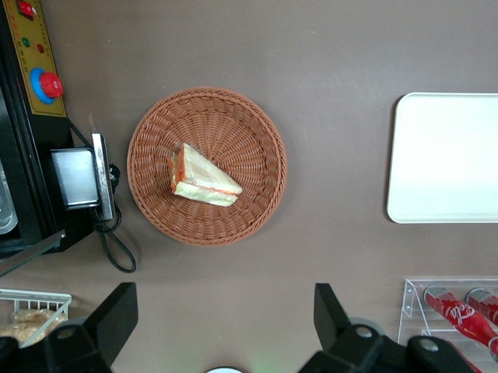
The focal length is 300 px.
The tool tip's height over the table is 18.0in.
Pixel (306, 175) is 0.0in above the table.
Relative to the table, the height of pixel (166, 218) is 1.6in.
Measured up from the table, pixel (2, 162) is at 5.4in.
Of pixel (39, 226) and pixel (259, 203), pixel (39, 226) is higher.
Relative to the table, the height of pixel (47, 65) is 1.7in.
